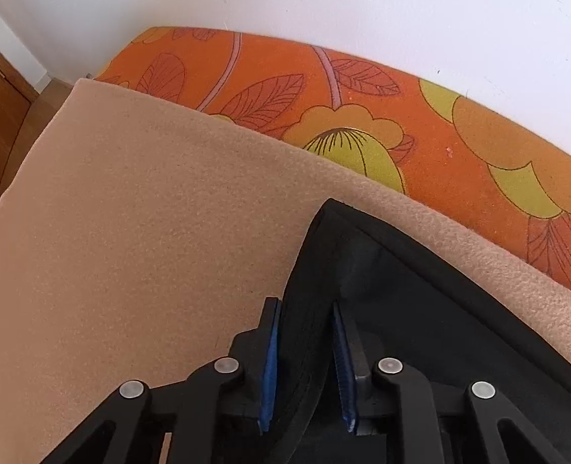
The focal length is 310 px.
What's the distance from my viewpoint to the spot at (486, 299)? 10.9 centimeters
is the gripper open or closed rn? looks open
In terms of distance to the camera, which is greater: the spot at (124, 128) or the spot at (274, 223)? The spot at (124, 128)
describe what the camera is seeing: Dark gripper fingers over a piece of black fabric on a plain tan surface, with a flower-patterned orange fabric and a white wall behind.
What is the distance between the camera and the orange flowered sheet near (400, 113)? 16.2 centimeters
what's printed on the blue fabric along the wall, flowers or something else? it's orange, not blue; flowers and leaves
